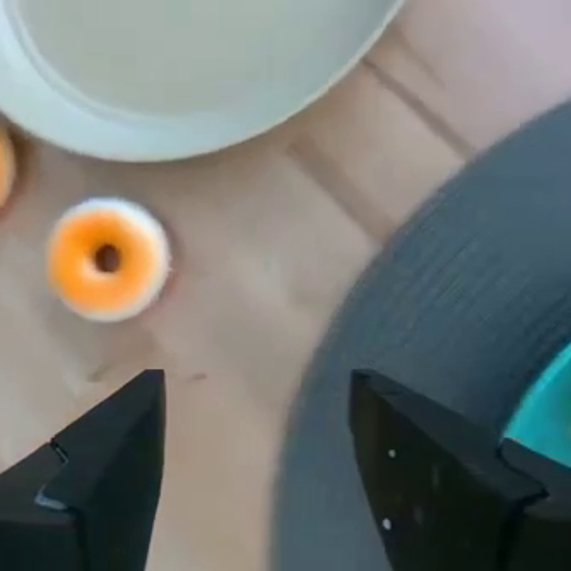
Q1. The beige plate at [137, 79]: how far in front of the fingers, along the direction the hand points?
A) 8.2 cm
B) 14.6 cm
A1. B)

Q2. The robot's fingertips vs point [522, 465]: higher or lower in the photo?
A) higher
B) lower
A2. A)

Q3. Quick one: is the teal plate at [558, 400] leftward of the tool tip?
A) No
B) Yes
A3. A)

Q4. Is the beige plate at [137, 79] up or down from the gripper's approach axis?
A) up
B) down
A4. A)

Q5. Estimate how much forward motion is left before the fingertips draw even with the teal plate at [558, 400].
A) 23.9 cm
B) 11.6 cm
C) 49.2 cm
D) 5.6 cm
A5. D)

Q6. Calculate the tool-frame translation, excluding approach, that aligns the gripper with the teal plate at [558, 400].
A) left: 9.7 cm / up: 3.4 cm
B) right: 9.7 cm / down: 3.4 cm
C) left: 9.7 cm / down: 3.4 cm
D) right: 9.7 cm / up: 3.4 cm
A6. B)

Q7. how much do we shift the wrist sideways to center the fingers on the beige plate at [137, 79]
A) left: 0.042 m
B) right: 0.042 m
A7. A)

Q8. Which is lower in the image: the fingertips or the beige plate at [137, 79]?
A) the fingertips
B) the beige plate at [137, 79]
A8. A)

